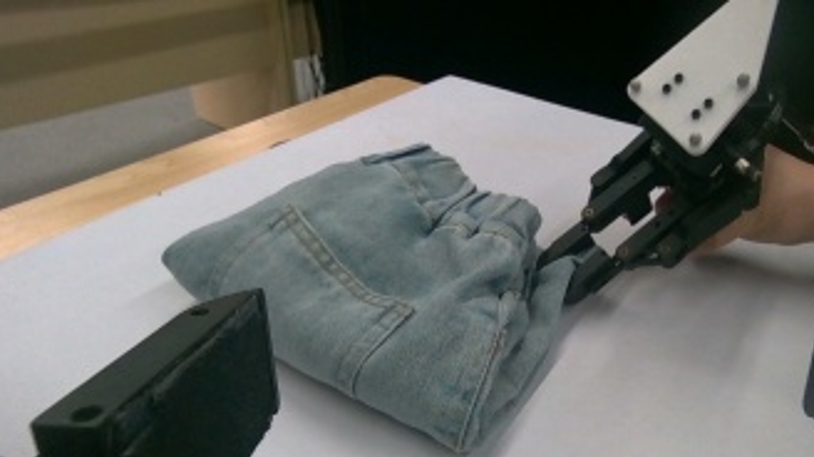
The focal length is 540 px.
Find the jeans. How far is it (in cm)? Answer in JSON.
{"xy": [388, 254], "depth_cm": 26.7}
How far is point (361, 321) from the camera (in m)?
0.239
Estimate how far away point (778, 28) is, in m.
0.236
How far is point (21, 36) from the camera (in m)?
1.214
